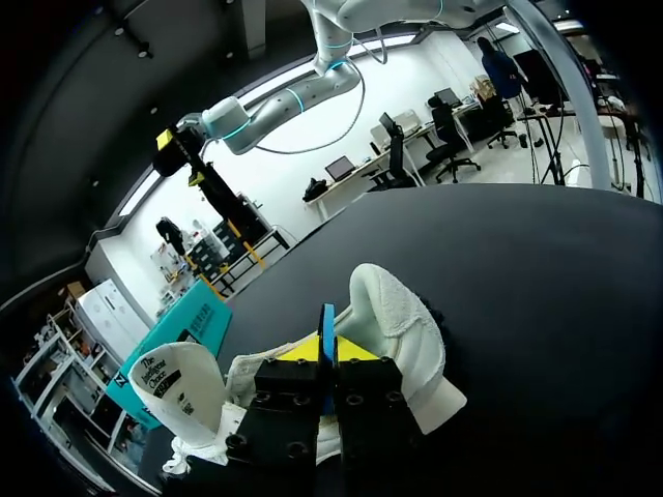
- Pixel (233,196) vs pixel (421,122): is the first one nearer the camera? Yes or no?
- Yes
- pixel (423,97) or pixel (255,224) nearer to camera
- Pixel (255,224), by the look of it.
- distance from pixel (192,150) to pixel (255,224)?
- About 2.17 m apart.
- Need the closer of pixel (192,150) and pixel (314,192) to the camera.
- Pixel (192,150), it seems.
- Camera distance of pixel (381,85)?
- It's 2.85 m away.
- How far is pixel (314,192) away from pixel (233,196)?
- 1.00 m
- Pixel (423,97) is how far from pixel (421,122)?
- ~0.58 m
